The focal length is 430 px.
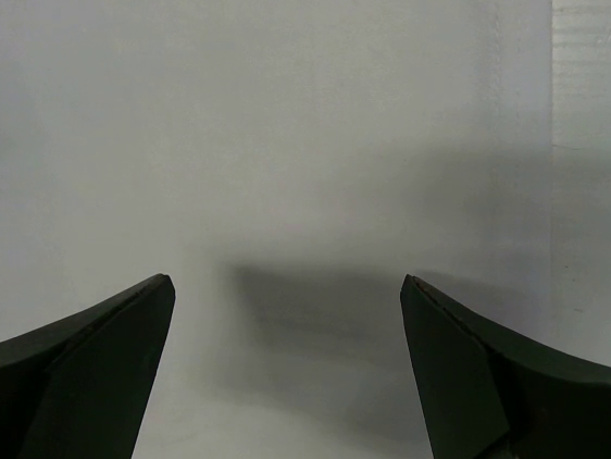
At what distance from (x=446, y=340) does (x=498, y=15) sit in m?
0.10

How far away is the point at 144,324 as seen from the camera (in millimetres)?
121

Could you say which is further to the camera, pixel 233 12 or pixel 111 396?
pixel 233 12

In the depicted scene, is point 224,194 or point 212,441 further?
point 212,441

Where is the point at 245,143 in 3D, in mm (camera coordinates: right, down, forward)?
(-24, -34, 170)

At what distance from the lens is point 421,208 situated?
0.514 ft

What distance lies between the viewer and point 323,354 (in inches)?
7.23

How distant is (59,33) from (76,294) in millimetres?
122

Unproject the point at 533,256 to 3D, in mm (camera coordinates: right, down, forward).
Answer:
(81, 9, 149)

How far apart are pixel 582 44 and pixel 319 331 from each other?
137mm

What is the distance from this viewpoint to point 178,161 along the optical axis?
18.0 centimetres

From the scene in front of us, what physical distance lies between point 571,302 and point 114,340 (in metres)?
0.15

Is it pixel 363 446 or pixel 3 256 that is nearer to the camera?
pixel 363 446

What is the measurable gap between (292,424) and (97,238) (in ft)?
0.42

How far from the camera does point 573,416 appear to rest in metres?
0.06

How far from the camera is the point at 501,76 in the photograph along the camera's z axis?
0.455 ft

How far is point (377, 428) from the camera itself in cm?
18.5

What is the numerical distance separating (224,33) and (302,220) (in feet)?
0.25

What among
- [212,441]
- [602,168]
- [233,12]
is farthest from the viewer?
[212,441]

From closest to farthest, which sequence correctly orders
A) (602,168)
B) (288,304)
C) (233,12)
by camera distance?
1. (602,168)
2. (233,12)
3. (288,304)

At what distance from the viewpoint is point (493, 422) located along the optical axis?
7.8cm

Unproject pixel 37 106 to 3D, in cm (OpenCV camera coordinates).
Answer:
(-12.2, -5.6, 19.4)

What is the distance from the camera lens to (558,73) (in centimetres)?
13.4
